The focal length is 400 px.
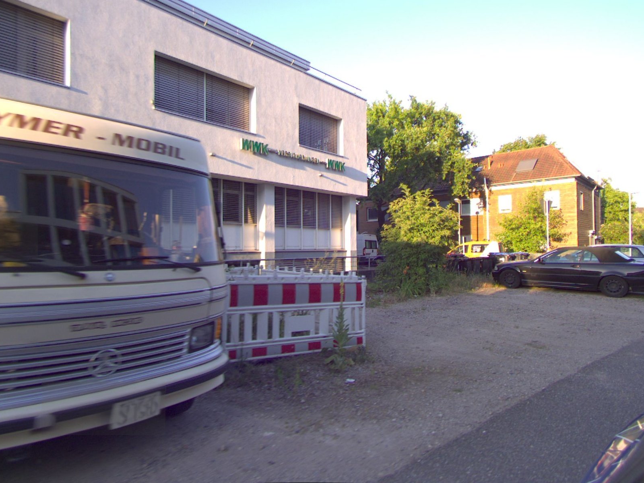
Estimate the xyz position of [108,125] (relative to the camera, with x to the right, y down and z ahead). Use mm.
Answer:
(-1535, -803, 2811)

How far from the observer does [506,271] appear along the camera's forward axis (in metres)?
13.3

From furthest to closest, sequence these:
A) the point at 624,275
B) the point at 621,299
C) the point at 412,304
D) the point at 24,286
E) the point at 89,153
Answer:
the point at 624,275 → the point at 621,299 → the point at 412,304 → the point at 89,153 → the point at 24,286

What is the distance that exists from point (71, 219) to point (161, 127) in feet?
5.26

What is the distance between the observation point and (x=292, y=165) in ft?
53.4

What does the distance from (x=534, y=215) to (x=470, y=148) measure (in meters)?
9.15

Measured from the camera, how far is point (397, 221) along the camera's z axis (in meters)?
12.2

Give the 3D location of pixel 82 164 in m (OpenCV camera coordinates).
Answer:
(-1.70, -0.53, 2.77)

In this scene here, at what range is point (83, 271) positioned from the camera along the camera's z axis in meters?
2.33

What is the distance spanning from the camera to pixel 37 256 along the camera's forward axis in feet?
8.12

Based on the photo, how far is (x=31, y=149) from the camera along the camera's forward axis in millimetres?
2548

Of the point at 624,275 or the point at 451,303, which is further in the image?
the point at 624,275

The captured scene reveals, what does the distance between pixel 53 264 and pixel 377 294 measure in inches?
335

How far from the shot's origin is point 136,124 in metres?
3.06

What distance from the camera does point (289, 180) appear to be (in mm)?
16153

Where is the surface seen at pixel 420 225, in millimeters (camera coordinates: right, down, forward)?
(2921, -474, 12070)

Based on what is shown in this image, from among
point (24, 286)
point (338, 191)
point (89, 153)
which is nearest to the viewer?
point (24, 286)

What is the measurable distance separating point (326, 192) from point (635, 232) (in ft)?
71.9

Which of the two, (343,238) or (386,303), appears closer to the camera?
(386,303)

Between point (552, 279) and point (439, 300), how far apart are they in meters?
4.40

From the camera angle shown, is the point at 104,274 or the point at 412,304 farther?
the point at 412,304

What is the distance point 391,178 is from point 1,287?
28.1m

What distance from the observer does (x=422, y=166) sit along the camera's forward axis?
90.9 feet
